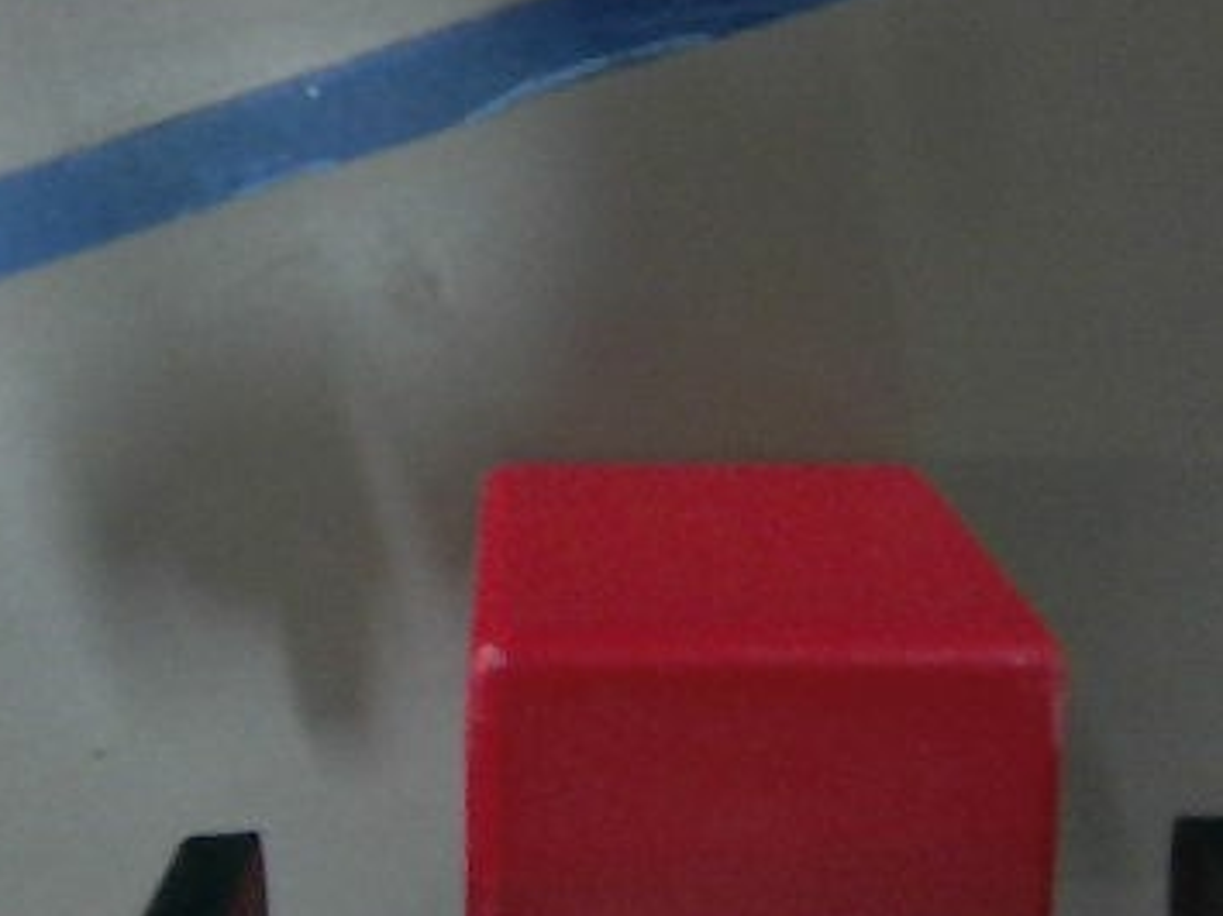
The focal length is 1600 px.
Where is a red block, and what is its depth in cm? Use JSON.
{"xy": [763, 690], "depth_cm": 12.5}
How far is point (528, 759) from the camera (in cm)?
12.4
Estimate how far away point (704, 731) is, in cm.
12.5
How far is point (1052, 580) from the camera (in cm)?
17.9
